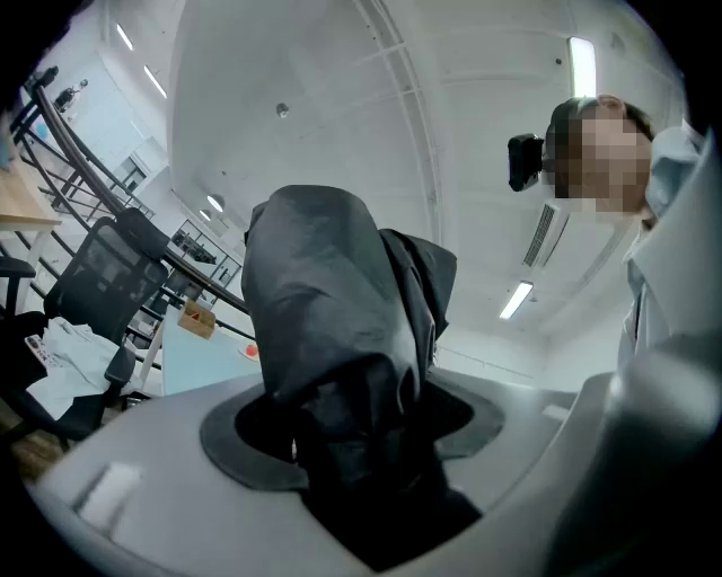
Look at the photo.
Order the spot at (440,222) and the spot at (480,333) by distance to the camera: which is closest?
The spot at (440,222).
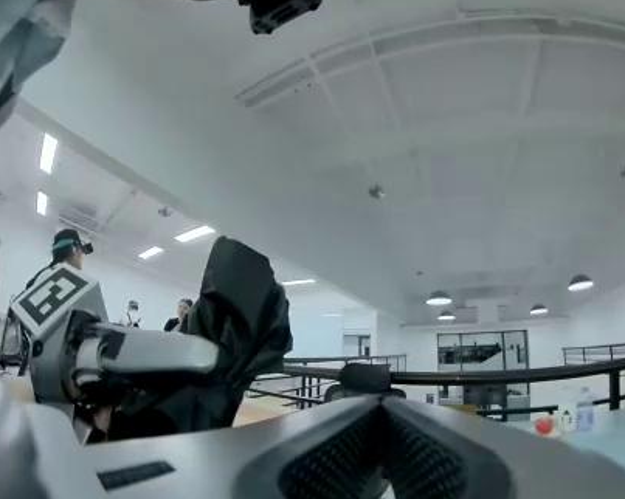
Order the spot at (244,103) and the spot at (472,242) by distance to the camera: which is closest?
The spot at (244,103).
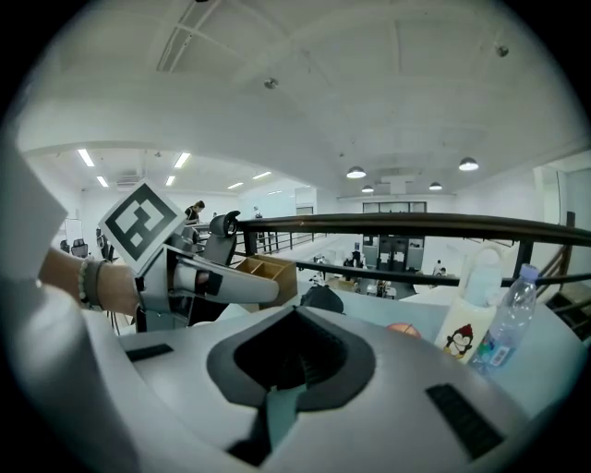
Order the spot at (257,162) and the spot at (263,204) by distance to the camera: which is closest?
The spot at (257,162).
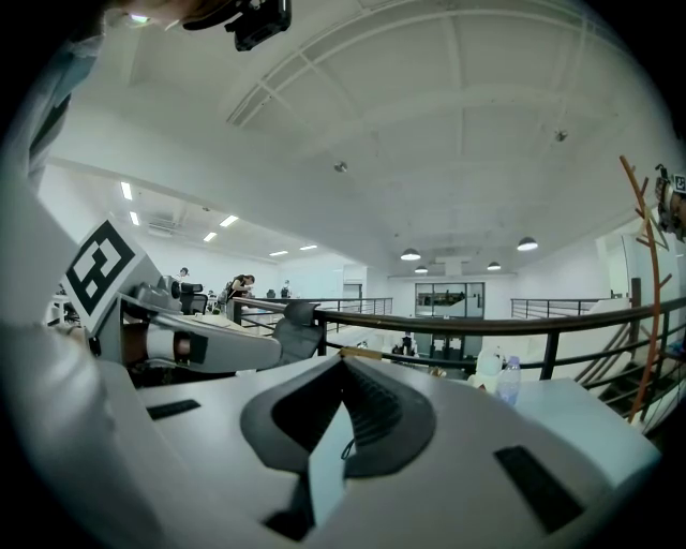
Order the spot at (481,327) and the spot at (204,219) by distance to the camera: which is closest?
The spot at (481,327).
